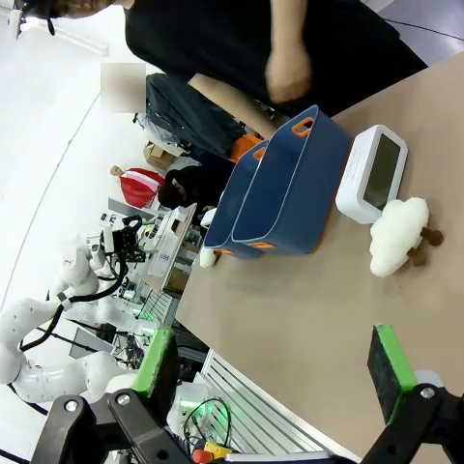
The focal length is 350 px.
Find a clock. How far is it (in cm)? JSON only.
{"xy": [376, 159], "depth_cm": 45.5}
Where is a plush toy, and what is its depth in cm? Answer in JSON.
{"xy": [398, 231], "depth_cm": 39.7}
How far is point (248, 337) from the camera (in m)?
0.69
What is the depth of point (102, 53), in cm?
436.3
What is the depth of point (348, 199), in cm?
45.3
